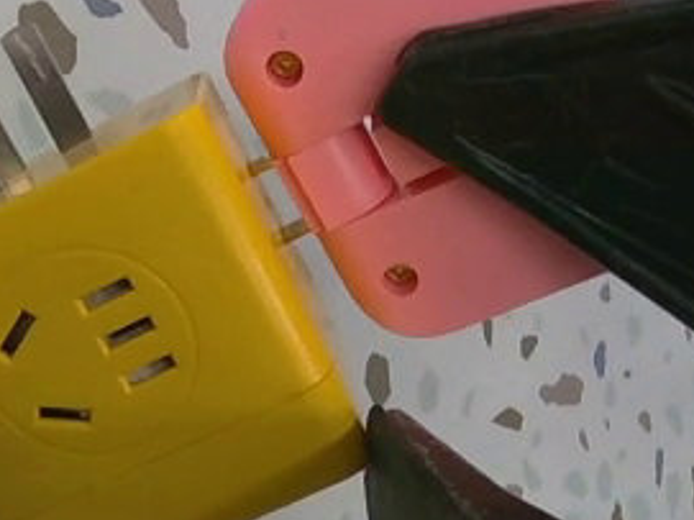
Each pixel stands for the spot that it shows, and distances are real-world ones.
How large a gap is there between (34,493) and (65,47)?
134 mm

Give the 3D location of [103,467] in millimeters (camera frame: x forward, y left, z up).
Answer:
(138, 34, -29)

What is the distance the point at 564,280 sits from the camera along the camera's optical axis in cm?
16.3

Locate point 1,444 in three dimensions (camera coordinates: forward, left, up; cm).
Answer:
(13.5, 4.9, -2.6)

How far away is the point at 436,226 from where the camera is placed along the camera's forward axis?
16.0 cm

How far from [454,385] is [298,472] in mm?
196

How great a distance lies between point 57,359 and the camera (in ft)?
0.439

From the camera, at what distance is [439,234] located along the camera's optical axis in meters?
0.161

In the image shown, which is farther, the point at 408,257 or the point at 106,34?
the point at 106,34

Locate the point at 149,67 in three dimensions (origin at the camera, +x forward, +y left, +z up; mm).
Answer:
(257, 52, 50)

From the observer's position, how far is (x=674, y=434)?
44.8cm

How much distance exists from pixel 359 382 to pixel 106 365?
0.170m

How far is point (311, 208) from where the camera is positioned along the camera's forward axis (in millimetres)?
159

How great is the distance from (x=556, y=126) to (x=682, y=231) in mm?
23

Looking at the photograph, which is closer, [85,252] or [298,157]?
[85,252]

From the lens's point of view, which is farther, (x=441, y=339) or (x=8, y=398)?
(x=441, y=339)

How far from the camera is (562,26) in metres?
0.141

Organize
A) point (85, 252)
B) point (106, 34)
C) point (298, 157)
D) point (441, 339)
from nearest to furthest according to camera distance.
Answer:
point (85, 252) < point (298, 157) < point (106, 34) < point (441, 339)

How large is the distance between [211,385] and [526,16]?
0.068 meters

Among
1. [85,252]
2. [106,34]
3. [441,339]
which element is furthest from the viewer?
[441,339]

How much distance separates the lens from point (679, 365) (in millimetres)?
464

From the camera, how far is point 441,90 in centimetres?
14.6

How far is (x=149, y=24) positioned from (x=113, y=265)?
0.144m
